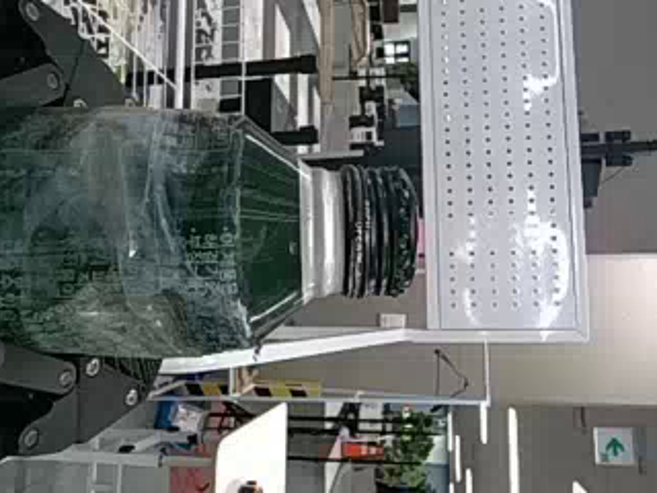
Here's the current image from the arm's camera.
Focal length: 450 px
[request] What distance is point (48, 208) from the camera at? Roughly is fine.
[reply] around 89 millimeters
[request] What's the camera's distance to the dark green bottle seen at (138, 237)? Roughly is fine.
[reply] around 88 millimeters
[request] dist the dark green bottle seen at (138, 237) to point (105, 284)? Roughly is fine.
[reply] around 12 millimeters
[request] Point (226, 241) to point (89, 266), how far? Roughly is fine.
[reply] around 28 millimeters
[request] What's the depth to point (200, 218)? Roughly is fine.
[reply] around 88 millimeters
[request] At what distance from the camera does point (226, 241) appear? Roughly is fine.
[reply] around 87 millimeters
